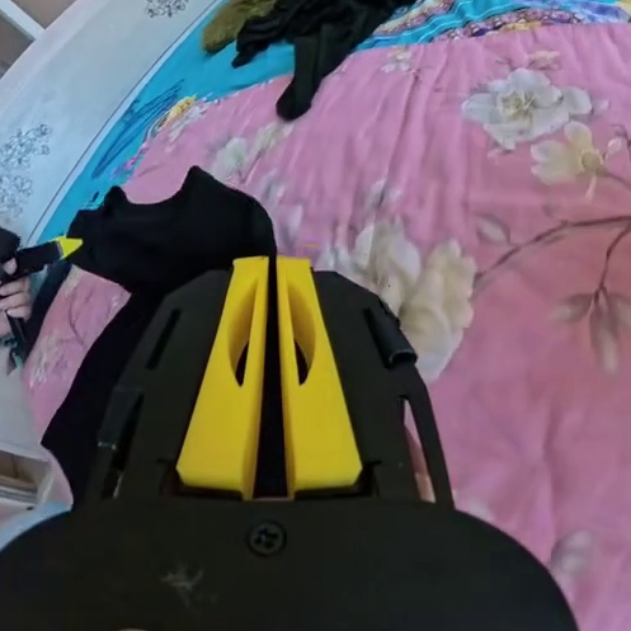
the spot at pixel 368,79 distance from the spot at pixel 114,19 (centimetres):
124.7
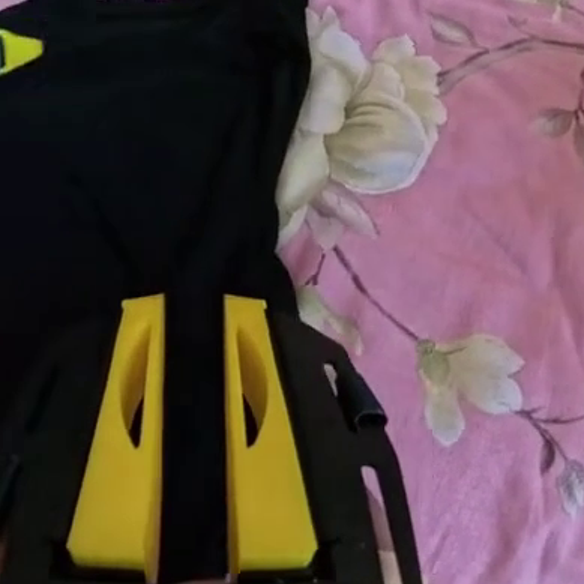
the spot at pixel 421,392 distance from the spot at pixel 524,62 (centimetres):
21.3
